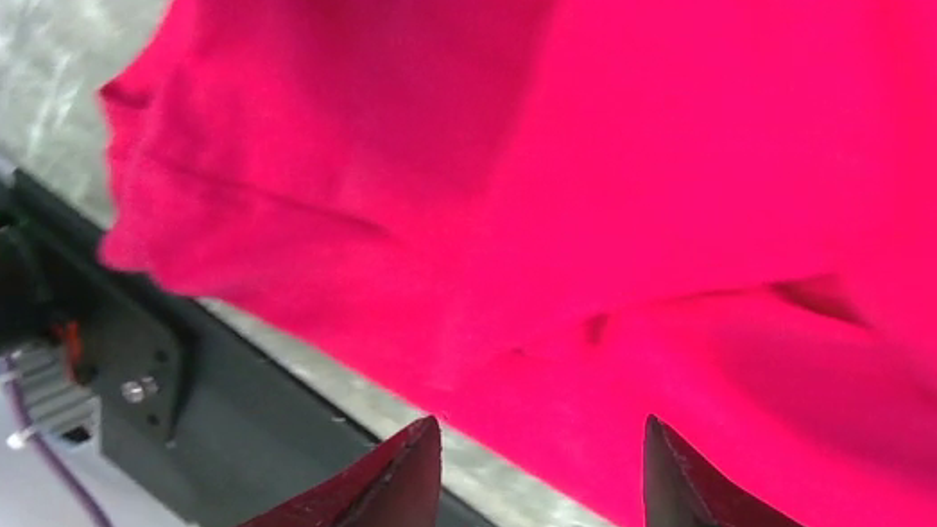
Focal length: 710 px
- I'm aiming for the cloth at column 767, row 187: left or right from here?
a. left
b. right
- b.
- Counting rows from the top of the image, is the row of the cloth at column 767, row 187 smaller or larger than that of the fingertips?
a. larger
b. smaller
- b.
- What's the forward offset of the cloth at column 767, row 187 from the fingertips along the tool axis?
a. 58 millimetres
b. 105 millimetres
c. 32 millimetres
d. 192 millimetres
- a.
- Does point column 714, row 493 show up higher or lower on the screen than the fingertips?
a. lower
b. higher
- a.
